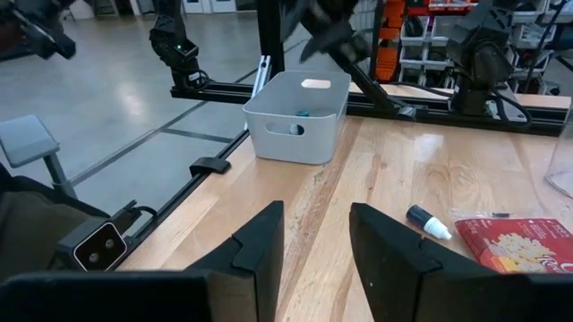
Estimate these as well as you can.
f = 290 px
| fingertips to the red popcorn packet | right by 209 mm; down by 115 mm; forward by 134 mm |
| lateral move to align with the white cap at (434, 227) | right by 144 mm |
| forward reach from the gripper tips to the white cap at (434, 227) | 164 mm |
